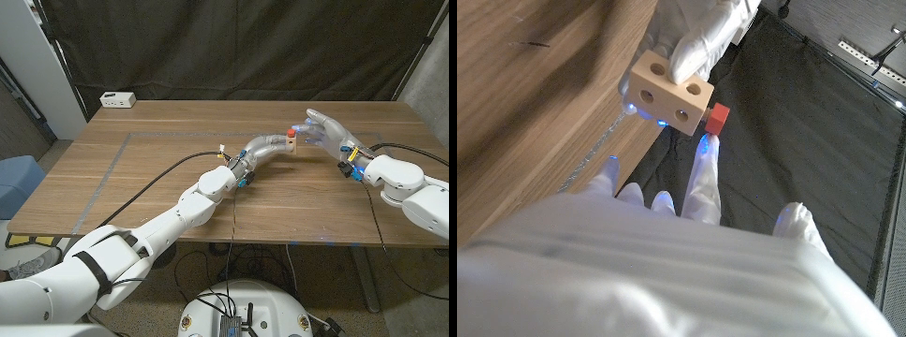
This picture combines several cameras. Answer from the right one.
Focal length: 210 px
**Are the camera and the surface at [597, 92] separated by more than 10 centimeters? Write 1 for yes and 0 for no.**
1

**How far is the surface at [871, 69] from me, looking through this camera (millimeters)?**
1806 millimeters.

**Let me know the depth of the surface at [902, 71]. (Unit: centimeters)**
Roughly 171.9 centimeters from the viewpoint.

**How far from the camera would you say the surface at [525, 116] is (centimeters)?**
Around 21.4 centimeters.

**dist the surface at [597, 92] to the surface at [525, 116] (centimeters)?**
I get 10.6 centimeters.

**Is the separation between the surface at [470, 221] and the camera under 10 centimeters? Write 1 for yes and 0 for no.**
0

